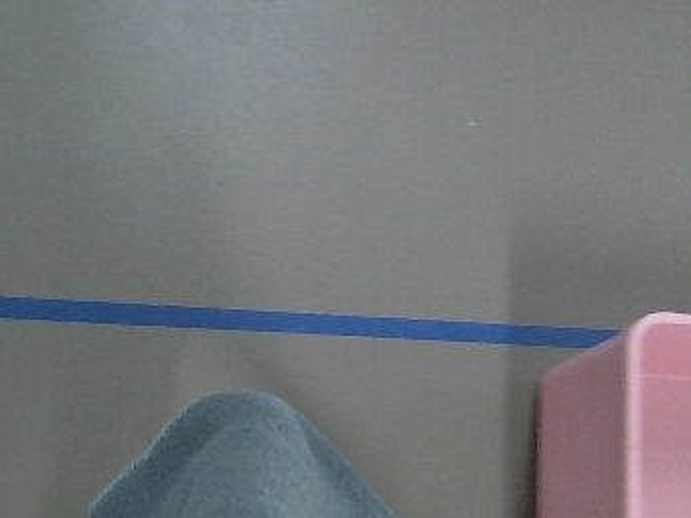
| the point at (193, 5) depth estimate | 476 mm |
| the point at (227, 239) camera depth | 453 mm |
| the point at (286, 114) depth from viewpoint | 474 mm |
